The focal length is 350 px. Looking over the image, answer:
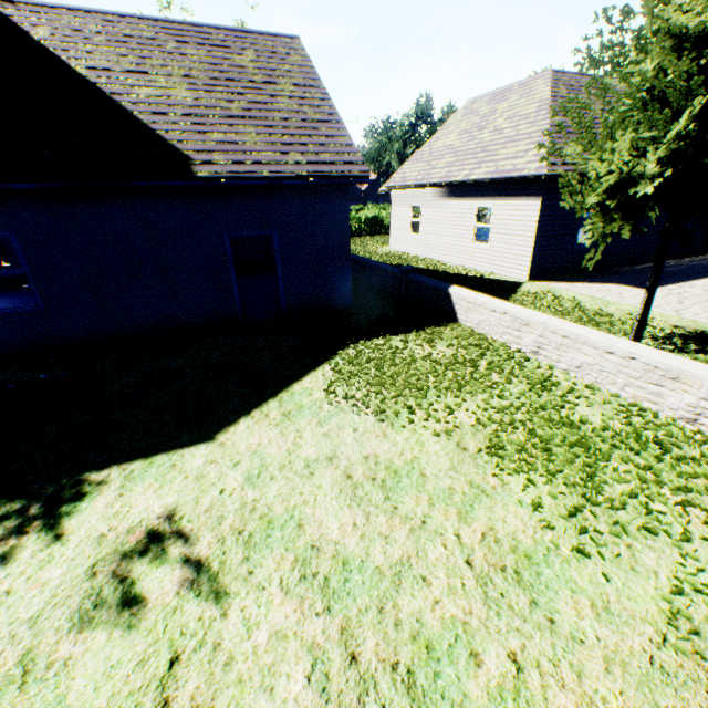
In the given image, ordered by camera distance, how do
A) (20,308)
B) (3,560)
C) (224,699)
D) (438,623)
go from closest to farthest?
(224,699) → (438,623) → (3,560) → (20,308)

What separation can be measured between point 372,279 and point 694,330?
28.9 ft

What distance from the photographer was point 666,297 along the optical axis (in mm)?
10461

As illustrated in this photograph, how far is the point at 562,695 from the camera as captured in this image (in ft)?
7.47

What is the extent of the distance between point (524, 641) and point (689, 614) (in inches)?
50.2

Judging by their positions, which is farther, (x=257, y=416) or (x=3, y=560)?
(x=257, y=416)

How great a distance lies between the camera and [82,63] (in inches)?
334

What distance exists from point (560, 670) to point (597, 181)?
6849 mm

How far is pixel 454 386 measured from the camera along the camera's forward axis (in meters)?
5.86

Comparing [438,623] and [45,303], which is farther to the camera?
[45,303]

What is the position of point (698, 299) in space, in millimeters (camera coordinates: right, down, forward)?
(9894, -1572, 10164)

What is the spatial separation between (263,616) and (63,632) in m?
1.51

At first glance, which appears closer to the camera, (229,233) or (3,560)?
(3,560)

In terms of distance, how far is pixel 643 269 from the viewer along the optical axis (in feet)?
46.3

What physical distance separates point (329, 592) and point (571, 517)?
8.07ft

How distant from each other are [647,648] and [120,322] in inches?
386

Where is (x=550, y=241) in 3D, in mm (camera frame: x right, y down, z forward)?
(6938, -3967, 12508)

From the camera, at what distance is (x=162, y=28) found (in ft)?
33.0

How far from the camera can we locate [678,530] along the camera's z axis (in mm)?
3344

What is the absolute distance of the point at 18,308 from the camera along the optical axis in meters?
7.40

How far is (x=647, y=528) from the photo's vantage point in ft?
10.8

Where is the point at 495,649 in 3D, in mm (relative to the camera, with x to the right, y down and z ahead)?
(1001, 2100, 2512)

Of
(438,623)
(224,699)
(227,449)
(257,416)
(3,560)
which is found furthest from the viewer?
(257,416)
